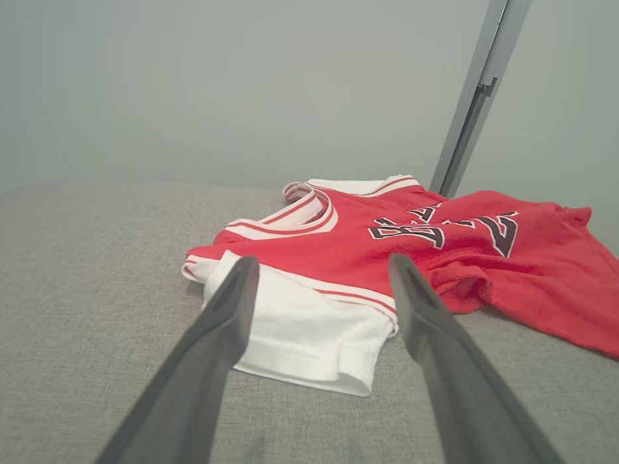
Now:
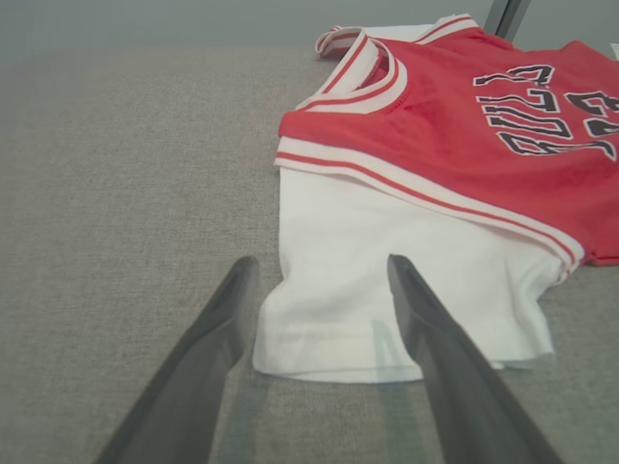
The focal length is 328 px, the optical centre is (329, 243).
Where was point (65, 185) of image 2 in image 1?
[44, 323]
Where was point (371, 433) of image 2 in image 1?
out of view
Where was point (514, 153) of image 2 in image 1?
hidden
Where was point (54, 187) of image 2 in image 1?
[34, 324]
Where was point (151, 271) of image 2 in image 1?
[105, 417]
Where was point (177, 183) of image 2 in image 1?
[144, 327]
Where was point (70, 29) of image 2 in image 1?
[79, 152]
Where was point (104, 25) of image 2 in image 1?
[111, 151]
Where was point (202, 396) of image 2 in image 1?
on the gripper
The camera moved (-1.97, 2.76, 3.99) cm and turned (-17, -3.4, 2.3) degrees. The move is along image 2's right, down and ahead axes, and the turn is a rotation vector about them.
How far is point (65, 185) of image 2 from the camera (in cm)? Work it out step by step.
Match in image 1: (44, 323)
Lens distortion: too large to triangulate
Depth by eye ≈ 17.8 cm
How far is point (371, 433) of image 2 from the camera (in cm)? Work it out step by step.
Match in image 1: out of view, so can't triangulate
Depth by eye ≈ 11.6 cm
